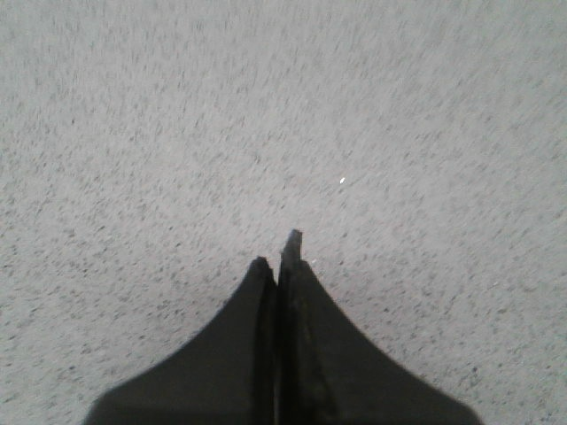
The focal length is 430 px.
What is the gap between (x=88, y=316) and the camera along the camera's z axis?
0.276 metres

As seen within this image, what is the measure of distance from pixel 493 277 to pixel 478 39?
0.687 feet

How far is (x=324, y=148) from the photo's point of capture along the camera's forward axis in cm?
33.0

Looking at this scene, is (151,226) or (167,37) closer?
(151,226)

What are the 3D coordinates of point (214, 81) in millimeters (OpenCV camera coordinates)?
(-57, -92, 358)

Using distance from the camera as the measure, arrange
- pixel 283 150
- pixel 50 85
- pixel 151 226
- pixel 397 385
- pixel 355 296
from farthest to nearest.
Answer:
pixel 50 85
pixel 283 150
pixel 151 226
pixel 355 296
pixel 397 385

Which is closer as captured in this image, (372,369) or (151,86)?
(372,369)

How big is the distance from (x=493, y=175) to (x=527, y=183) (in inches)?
0.93

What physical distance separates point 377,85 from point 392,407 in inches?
12.82

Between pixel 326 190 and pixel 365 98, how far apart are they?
0.293 feet

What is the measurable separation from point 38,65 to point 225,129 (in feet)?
0.559

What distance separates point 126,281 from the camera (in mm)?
286

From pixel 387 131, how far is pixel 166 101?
0.578ft

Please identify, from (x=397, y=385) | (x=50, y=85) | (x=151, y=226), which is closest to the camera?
(x=397, y=385)

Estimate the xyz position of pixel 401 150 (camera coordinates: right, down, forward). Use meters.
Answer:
(0.089, -0.032, 0.330)

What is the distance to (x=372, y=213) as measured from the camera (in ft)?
1.008

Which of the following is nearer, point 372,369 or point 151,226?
point 372,369

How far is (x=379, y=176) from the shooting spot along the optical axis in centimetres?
32.0

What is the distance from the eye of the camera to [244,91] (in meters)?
0.353

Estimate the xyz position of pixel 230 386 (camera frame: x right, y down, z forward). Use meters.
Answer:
(-0.008, 0.027, 0.061)

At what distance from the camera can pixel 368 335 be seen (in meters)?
0.271

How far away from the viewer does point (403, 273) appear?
28.9 cm

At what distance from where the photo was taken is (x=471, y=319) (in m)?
0.276
